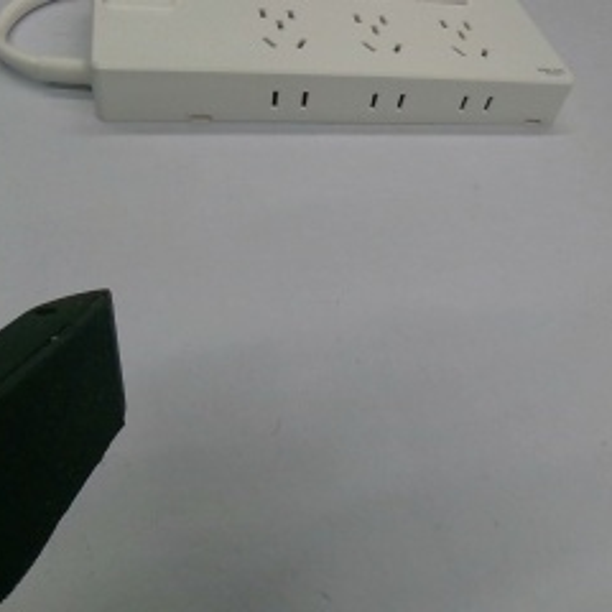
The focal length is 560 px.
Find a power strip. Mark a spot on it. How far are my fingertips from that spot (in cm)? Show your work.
Where the fingertips would meet: pixel (391, 316), depth ≈ 11.2 cm
Power strip: pixel (322, 62), depth ≈ 23.1 cm
Ahead = object depth − fingertip depth = 23.1 − 11.2 = 11.9 cm
Right of the fingertips ≈ -1.8 cm
Down from the fingertips ≈ -10.4 cm
Distance = √(ahead² + right² + down²) = √(11.9² + (-1.8)² + (-10.4)²) = 15.9 cm
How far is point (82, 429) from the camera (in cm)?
8.1
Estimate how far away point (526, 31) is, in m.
0.277
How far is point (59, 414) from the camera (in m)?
0.076
